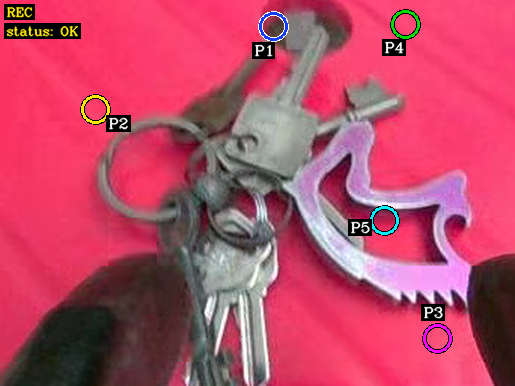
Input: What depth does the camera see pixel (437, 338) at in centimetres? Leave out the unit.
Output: 14.5
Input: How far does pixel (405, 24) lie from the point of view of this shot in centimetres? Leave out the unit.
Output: 19.1
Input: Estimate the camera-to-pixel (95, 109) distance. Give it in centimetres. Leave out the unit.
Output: 18.8
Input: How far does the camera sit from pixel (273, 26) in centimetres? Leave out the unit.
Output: 19.8
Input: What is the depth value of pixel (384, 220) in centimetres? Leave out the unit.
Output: 16.0
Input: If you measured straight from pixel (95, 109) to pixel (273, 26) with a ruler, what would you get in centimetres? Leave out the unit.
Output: 6.1
